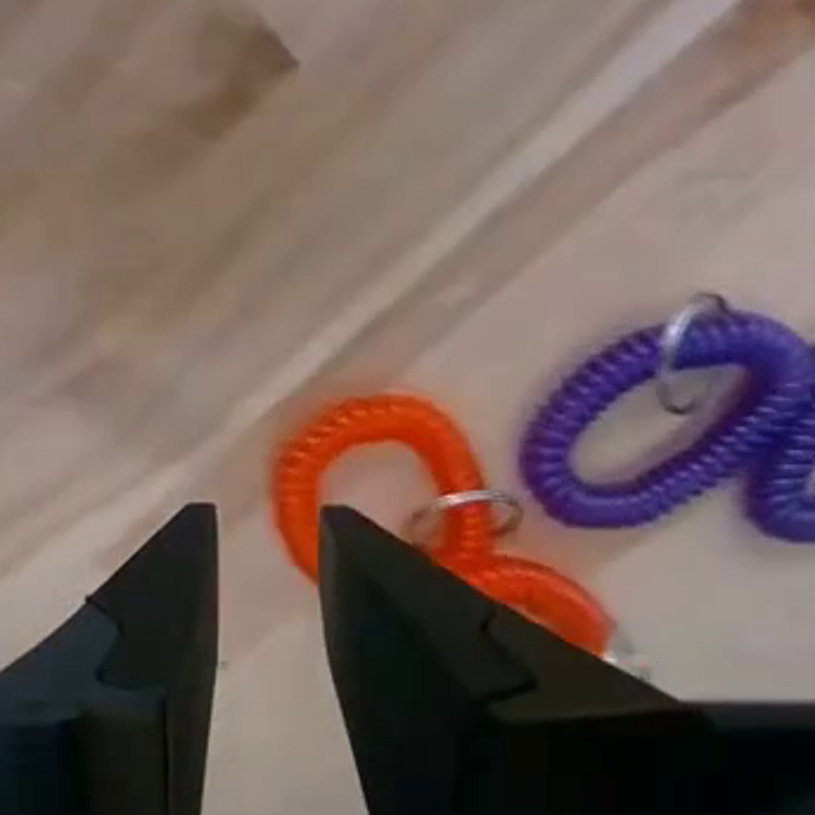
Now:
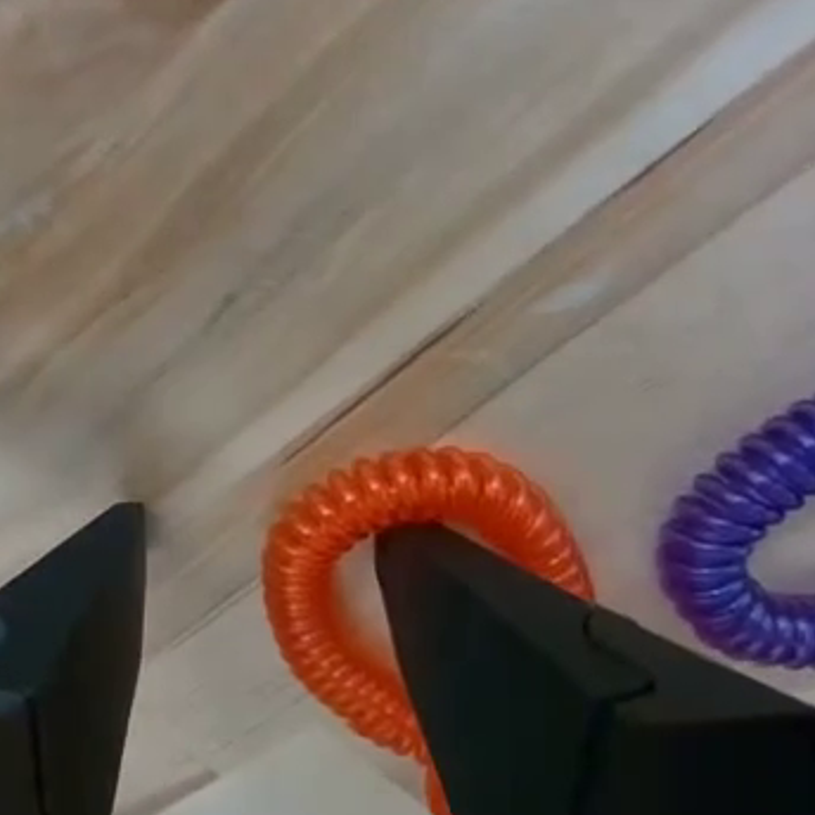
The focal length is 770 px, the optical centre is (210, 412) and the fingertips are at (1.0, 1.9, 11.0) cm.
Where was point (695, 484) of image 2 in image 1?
[536, 412]
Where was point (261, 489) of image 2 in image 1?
[265, 432]
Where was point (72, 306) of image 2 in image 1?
[134, 320]
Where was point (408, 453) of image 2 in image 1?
[362, 397]
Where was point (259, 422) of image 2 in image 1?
[263, 387]
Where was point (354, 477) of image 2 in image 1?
[330, 417]
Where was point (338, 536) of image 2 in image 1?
[322, 458]
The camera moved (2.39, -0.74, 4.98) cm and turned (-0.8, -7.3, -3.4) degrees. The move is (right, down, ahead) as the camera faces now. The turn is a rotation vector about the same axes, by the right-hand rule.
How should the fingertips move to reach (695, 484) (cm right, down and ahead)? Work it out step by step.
Match in image 1: (536, 412)
Lens distortion: small
Corrected for the turn = (536, 412) rotated by (0.8, 7.3, 3.4) degrees = (659, 425)
Parallax in y = 425 - 484 = -59 px
Pixels from centre = 425 - 412 = 13 px
Depth = (focal length * move down - pixels from centre * move ahead) / parallax = (770 * (-0.74) - 13 * 4.98) / (-59) = (-569.8 - 64.74) / (-59) = -634.54 / (-59) = 10.8 cm
Right of the camera = (x - centre x) * depth / focal length = (695 - 210) * 10.8 / 770 = 6.8 cm
Down from the camera = (y - centre y) * depth / focal length = (484 - 412) * 10.8 / 770 = 1.0 cm
Offset = (right, down, depth) - fingertips = (6.8, 1.0, 10.8) - (1.0, 1.9, 11.0) = (5.8, -0.9, -0.2) cm
Would the fingertips close on that exact spot? no
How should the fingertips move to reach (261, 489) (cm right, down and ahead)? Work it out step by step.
Match in image 1: (265, 432)
Lens distortion: small
Corrected for the turn = (265, 432) rotated by (0.8, 7.3, 3.4) degrees = (364, 428)
Parallax in x = 364 - 261 = 103 px
Pixels from centre = 364 - 210 = 154 px
Depth = (focal length * move right - pixels from centre * move ahead) / parallax = (770 * 2.39 - 154 * 4.98) / 103 = (1840.3 - 766.92) / 103 = 1073.38 / 103 = 10.4 cm
Right of the camera = (x - centre x) * depth / focal length = (261 - 210) * 10.4 / 770 = 0.7 cm
Down from the camera = (y - centre y) * depth / focal length = (489 - 412) * 10.4 / 770 = 1.0 cm
Offset = (right, down, depth) - fingertips = (0.7, 1.0, 10.4) - (1.0, 1.9, 11.0) = (-0.3, -0.9, -0.6) cm
Would the fingertips close on that exact spot? maybe
